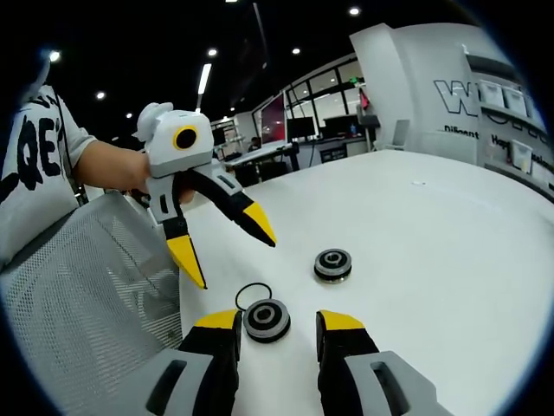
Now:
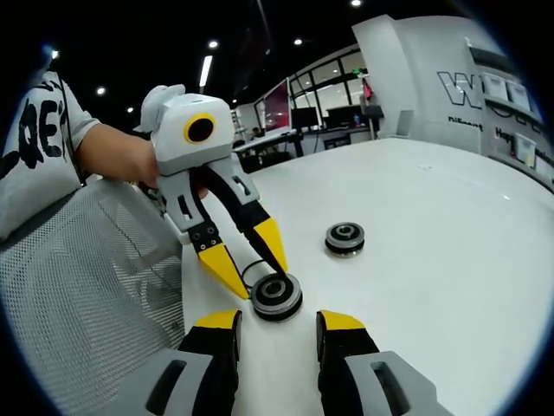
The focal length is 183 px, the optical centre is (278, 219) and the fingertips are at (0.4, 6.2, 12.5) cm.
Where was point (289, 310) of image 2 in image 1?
[279, 333]
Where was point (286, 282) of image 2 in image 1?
[275, 308]
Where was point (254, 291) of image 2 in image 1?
[246, 316]
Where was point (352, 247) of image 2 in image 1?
[340, 274]
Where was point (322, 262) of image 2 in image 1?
[310, 287]
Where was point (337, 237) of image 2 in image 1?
[325, 264]
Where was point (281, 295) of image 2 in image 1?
[271, 321]
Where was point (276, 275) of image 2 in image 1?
[266, 301]
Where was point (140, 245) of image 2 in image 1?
[136, 255]
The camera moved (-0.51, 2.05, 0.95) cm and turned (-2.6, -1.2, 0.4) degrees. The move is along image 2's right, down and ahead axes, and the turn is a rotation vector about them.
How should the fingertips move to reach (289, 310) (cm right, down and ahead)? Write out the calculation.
Match in image 1: (279, 333)
Lens distortion: too large to triangulate
Depth ≈ 12.5 cm
Right of the camera ≈ 0.8 cm
Down from the camera ≈ 6.7 cm
Offset = (right, down, depth) − fingertips = (0.8, 6.7, 12.5) − (0.4, 6.2, 12.5) = (0.4, 0.5, 0.0) cm
Between the fingers? yes
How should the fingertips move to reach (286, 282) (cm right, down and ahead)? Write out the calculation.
Match in image 1: (275, 308)
Lens distortion: too large to triangulate
Depth ≈ 14.3 cm
Right of the camera ≈ 0.6 cm
Down from the camera ≈ 5.1 cm
Offset = (right, down, depth) − fingertips = (0.6, 5.1, 14.3) − (0.4, 6.2, 12.5) = (0.2, -1.1, 1.8) cm
Between the fingers? no
